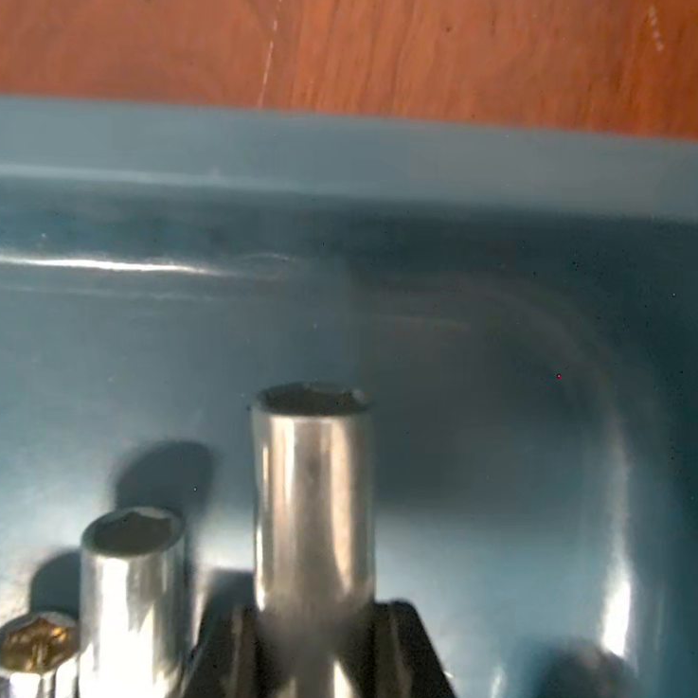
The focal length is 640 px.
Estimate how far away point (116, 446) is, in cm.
11.3
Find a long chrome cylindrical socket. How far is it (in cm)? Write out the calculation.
Position in the image: (314, 456)
Edges: (255, 586), (374, 584)
Size in pixels = √((374 - 255)² + (586 - 584)²) = 119 px
Real size ≈ 1.6 cm
Distance from the camera = focal length × real size / size in pixels = 640 × 1.6 / 119 = 8.6 cm
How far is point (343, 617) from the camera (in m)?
0.08
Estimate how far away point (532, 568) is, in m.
0.12
